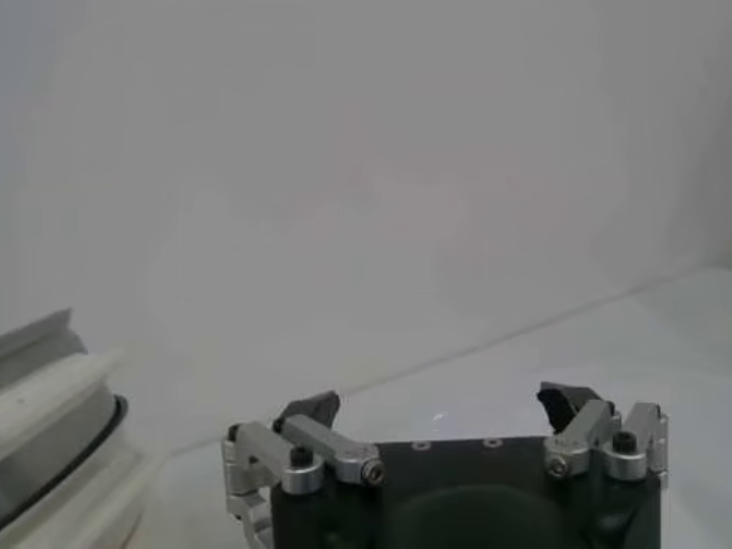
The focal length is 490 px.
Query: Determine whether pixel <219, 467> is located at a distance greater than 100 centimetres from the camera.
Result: no
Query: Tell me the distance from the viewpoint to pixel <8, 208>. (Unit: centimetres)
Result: about 59.3 centimetres
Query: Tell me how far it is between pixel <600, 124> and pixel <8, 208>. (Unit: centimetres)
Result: about 65.1 centimetres
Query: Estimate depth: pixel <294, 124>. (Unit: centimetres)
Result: about 50.9 centimetres
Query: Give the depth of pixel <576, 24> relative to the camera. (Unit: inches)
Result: about 17.6 inches
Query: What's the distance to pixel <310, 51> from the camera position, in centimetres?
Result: about 48.6 centimetres
